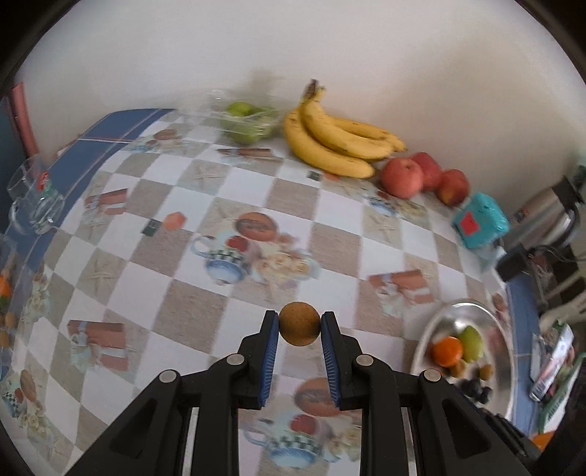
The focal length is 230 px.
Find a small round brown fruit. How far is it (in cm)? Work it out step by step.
Pixel: (297, 318)
Edges: (299, 301), (299, 346)
Apparent span = 346 − 301 = 45 px
Real span ≈ 2.5 cm
Depth = focal length × real span ÷ apparent span = 230 × 2.5 ÷ 45 = 12.8 cm
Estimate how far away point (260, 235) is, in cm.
25.7
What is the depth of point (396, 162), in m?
0.315
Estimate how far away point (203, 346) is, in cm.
18.5
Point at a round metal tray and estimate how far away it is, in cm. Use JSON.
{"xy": [458, 314], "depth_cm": 23.3}
